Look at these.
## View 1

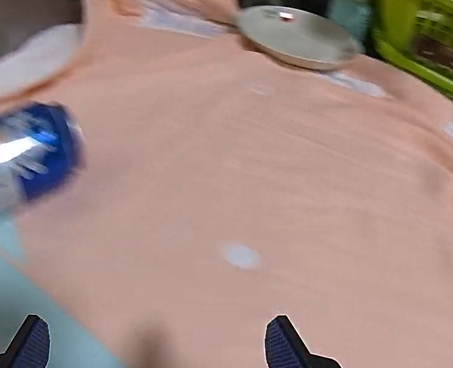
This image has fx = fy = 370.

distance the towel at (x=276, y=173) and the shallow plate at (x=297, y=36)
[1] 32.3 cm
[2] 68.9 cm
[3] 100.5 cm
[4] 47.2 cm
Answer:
1
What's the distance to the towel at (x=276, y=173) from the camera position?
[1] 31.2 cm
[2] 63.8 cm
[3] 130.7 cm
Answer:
1
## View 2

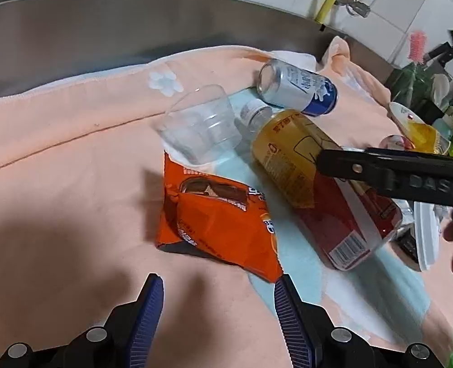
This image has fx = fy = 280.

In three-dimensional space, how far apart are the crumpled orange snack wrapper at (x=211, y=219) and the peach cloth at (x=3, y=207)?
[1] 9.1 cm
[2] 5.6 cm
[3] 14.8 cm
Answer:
3
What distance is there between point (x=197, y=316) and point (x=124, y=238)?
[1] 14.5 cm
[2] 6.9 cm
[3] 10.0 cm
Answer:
2
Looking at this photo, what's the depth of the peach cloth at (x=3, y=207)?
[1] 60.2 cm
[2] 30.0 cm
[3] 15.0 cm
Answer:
3
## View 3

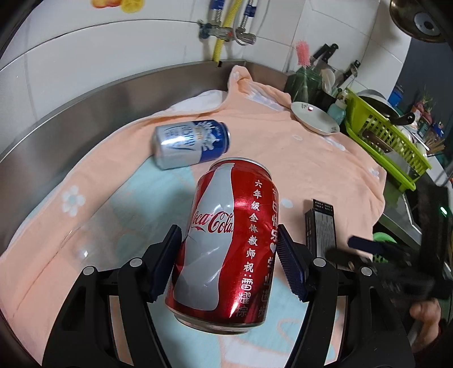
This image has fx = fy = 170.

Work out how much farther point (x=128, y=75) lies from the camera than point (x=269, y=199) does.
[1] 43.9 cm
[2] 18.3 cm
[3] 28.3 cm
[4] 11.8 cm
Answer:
4
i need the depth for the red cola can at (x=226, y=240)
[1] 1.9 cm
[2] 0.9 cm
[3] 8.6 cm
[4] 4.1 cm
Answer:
3
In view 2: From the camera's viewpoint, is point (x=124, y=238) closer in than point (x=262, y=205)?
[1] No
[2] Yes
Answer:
2
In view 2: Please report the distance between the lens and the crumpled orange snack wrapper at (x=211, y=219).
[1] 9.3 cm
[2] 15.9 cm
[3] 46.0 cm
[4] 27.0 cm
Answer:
2
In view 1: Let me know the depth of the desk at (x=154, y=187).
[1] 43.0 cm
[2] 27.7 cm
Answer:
2
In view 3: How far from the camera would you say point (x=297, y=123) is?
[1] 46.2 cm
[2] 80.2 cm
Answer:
1
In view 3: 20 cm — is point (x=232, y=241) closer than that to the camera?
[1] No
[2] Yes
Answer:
2
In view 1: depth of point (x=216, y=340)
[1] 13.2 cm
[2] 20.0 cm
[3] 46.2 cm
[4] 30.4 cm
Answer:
2
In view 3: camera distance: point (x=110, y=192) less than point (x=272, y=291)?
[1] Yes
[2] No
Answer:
2
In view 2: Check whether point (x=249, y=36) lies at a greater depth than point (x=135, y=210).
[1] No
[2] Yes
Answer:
2
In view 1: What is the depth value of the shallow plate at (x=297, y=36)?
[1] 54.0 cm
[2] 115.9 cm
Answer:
1
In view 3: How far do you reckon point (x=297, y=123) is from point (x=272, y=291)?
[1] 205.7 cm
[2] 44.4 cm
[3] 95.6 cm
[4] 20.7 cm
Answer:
2
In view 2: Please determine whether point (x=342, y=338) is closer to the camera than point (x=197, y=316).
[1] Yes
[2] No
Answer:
1
